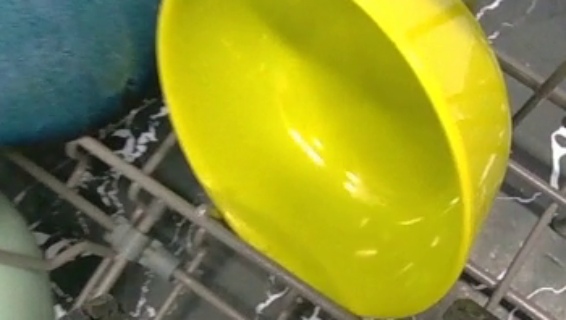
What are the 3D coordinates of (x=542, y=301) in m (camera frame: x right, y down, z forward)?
(0.108, 0.058, 0.281)

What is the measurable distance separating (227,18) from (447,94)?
8.1 centimetres

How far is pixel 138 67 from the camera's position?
0.223 metres

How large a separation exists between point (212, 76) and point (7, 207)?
0.264 feet

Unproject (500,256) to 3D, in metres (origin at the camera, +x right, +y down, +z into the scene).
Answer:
(0.091, 0.040, 0.286)

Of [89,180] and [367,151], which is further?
[89,180]

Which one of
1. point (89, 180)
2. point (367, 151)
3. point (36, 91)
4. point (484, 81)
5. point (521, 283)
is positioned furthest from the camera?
point (89, 180)

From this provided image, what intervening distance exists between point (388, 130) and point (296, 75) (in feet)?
0.115

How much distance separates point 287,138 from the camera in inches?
9.31

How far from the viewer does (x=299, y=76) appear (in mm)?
229

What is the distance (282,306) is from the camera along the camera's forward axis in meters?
0.294

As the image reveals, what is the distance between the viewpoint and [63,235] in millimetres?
309

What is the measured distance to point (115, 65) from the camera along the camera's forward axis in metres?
0.217

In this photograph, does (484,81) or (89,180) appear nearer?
(484,81)

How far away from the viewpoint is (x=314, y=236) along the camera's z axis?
0.226 meters

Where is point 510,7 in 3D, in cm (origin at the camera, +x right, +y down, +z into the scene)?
(9.6, -6.4, 29.9)

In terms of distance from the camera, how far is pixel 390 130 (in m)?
0.217

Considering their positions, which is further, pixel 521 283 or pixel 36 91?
pixel 521 283

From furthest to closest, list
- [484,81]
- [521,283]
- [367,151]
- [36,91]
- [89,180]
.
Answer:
[89,180] > [521,283] > [367,151] > [36,91] > [484,81]

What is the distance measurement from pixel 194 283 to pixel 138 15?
101 mm

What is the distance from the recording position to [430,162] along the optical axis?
21.0cm

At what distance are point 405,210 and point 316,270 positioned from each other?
34 millimetres

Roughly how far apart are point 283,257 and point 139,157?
113 millimetres
